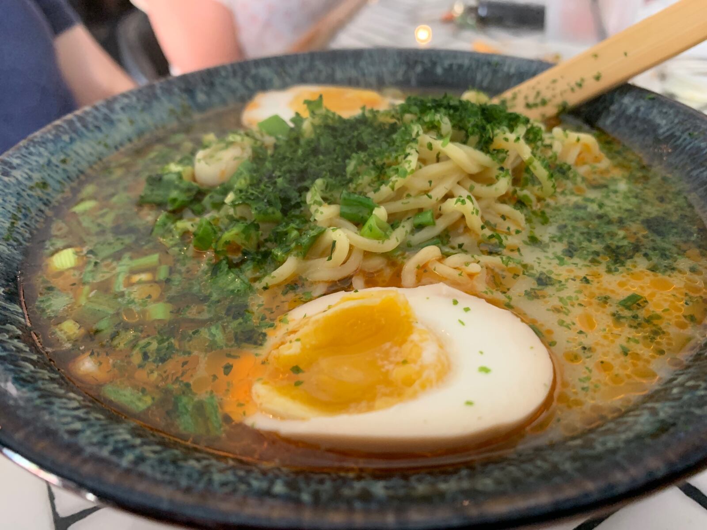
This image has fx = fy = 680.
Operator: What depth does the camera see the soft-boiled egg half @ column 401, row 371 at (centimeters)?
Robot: 11.8
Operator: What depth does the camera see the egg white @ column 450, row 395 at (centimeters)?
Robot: 11.6
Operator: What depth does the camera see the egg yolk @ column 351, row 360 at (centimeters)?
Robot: 12.1
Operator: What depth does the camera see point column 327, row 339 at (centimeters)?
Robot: 12.6
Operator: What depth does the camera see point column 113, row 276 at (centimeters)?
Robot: 15.4
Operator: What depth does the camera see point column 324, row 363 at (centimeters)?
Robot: 12.2
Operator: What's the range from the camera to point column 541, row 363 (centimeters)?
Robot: 12.4
